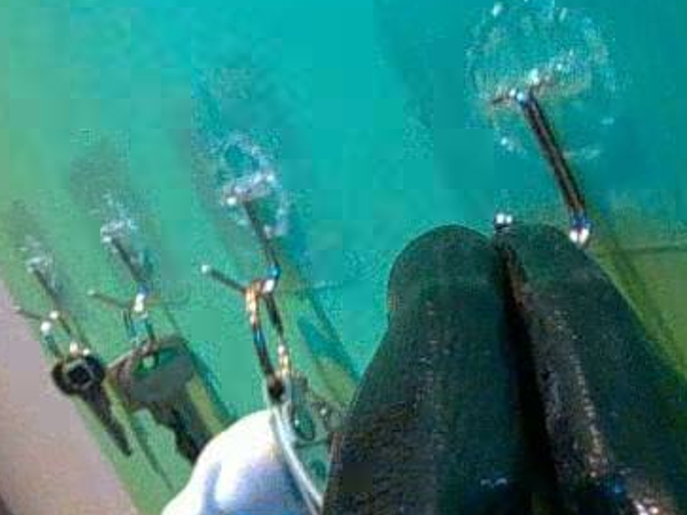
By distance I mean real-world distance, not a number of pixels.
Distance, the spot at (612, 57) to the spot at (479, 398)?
5.3 cm
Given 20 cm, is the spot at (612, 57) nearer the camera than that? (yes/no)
yes
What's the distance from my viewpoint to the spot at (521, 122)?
11.0 cm
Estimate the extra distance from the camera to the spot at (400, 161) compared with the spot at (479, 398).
6.7 cm
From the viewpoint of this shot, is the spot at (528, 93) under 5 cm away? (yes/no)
no
